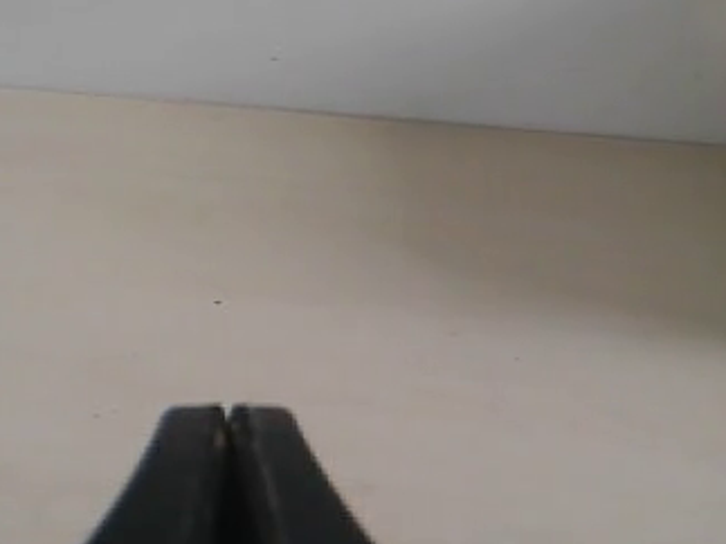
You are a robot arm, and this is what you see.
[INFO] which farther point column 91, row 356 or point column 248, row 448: point column 91, row 356
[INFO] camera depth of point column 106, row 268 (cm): 52.0
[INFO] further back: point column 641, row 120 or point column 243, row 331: point column 641, row 120
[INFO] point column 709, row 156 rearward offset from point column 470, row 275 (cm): 15.1
